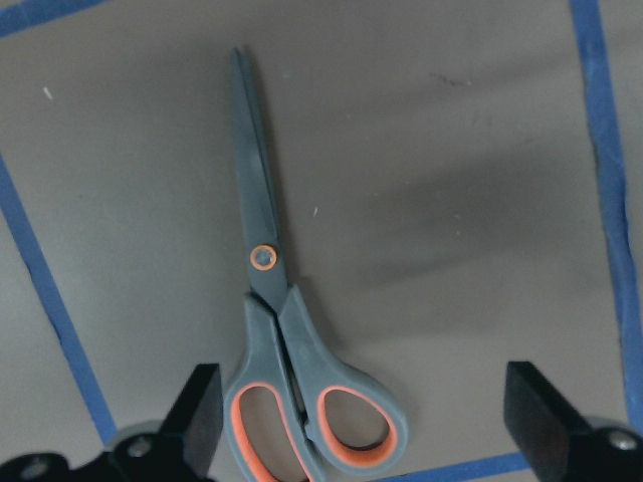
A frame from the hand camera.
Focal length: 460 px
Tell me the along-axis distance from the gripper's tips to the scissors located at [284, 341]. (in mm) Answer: The scissors located at [284, 341] is 44mm ahead.
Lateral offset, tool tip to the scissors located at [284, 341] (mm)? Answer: About 30mm to the left, I think.
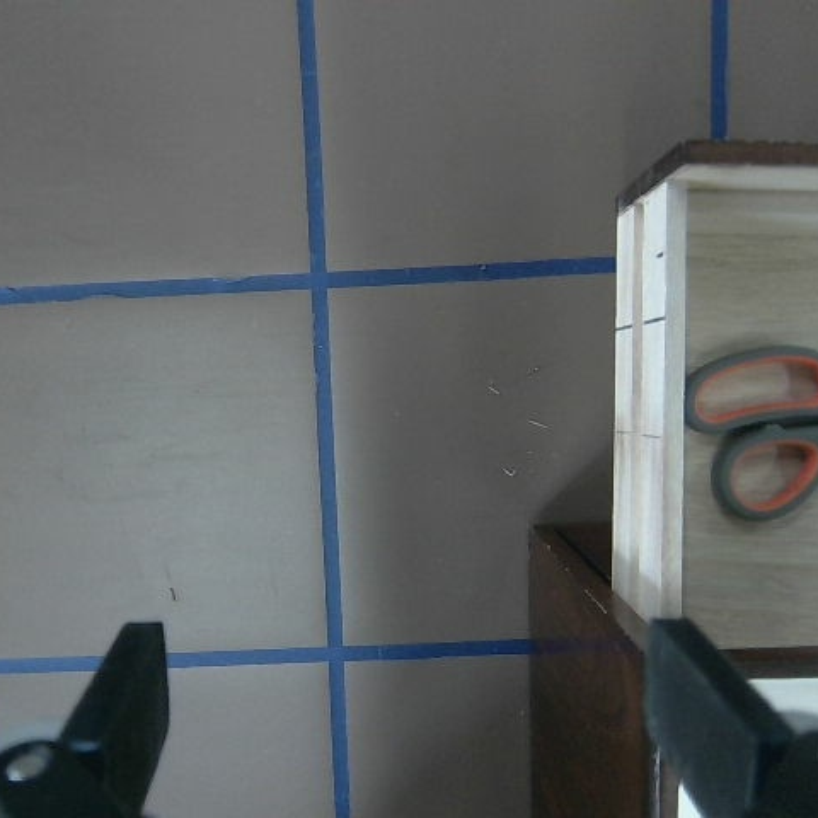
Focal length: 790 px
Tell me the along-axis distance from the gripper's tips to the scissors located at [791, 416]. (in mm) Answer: The scissors located at [791, 416] is 211mm ahead.
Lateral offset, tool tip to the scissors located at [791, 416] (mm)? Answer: About 198mm to the right, I think.
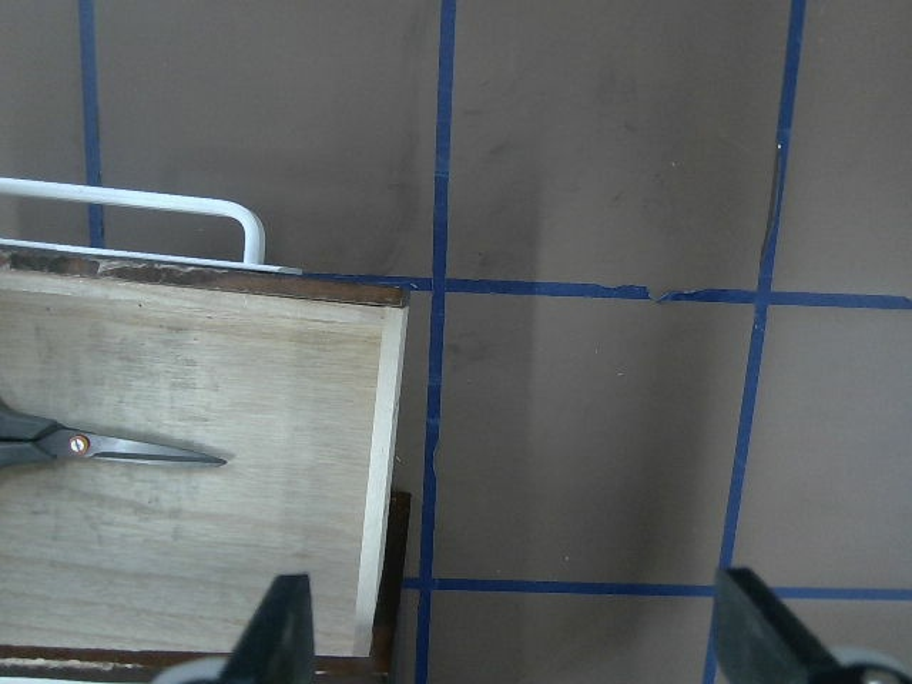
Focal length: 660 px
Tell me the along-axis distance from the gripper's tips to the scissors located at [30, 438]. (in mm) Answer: The scissors located at [30, 438] is 199mm ahead.
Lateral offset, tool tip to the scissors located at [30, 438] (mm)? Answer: About 246mm to the left, I think.
